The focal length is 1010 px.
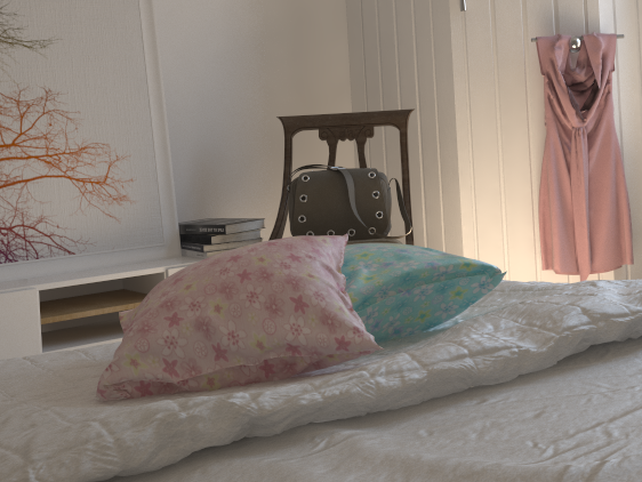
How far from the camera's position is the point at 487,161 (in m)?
3.46

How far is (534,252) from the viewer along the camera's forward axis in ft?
11.4

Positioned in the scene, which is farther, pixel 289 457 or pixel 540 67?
pixel 540 67

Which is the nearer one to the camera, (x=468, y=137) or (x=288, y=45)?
(x=468, y=137)

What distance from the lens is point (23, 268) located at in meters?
3.13

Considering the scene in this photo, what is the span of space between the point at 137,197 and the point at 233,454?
2.27m

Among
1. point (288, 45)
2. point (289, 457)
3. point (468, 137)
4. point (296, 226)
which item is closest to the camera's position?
point (289, 457)

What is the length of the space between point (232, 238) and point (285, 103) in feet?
2.26

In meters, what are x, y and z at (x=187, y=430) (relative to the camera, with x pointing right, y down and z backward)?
(-0.14, 0.20, -1.12)

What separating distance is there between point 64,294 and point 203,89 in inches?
33.0

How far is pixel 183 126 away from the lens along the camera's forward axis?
11.7ft

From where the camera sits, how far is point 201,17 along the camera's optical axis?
356 centimetres

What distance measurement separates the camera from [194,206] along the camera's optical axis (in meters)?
3.60

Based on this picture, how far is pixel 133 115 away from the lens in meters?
3.34

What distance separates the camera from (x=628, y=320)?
149 centimetres

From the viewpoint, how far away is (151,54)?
3.39 m

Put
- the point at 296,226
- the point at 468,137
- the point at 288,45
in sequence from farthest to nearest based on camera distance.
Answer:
the point at 288,45
the point at 468,137
the point at 296,226

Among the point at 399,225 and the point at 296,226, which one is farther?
the point at 399,225

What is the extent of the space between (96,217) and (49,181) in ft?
0.61

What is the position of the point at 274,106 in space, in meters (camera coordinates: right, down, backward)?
(-0.17, -0.50, -3.76)

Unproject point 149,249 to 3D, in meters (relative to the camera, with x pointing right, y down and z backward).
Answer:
(-0.55, 0.02, -3.35)

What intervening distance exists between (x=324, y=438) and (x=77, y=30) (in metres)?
2.39

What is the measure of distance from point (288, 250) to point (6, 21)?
1999 mm
